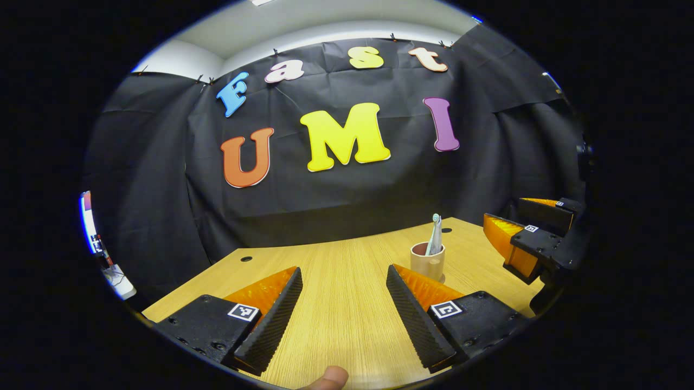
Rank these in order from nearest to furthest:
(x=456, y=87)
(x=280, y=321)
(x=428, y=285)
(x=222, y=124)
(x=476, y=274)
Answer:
1. (x=280, y=321)
2. (x=428, y=285)
3. (x=476, y=274)
4. (x=456, y=87)
5. (x=222, y=124)

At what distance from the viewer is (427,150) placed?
2.165 ft

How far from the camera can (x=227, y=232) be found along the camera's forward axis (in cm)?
72.9

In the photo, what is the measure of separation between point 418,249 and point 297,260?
43.0cm

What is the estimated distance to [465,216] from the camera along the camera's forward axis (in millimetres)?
699

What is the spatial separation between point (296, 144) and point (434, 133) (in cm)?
59.9

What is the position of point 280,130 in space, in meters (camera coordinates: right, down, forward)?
(-0.288, -0.346, 0.669)

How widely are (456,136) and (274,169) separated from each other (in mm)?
837

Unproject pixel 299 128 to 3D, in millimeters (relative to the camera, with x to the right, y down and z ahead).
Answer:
(-199, -347, 667)

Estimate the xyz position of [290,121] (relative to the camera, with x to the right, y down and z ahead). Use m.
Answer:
(-0.242, -0.392, 0.663)

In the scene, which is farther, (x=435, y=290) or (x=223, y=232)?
(x=223, y=232)

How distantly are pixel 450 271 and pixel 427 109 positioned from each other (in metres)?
0.73

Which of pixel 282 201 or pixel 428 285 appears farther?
pixel 282 201

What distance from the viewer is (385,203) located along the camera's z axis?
2.282 ft

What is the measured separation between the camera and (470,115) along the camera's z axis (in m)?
0.59

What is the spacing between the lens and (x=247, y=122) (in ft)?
2.16

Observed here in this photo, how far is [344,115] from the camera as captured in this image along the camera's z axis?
64.8 centimetres

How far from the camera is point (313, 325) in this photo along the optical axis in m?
0.26

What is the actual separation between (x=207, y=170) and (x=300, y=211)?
1.822 ft

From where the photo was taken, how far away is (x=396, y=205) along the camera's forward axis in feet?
2.29

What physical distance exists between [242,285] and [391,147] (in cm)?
79.7

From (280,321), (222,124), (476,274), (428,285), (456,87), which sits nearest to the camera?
(280,321)
